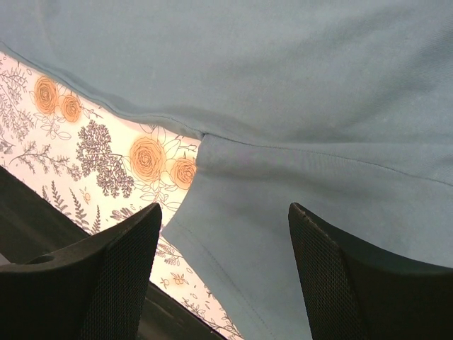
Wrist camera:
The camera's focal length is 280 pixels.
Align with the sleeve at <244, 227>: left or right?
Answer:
Right, judging by the image.
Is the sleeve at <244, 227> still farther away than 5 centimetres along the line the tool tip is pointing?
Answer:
no
